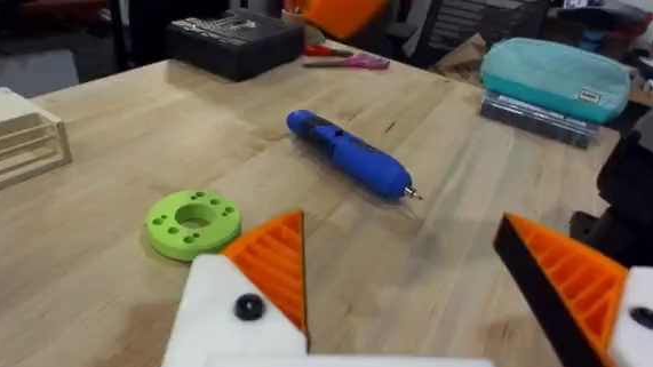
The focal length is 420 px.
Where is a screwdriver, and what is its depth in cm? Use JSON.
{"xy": [357, 158], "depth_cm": 50.4}
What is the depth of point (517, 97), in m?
0.754
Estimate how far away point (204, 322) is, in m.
0.140
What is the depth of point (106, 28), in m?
3.304
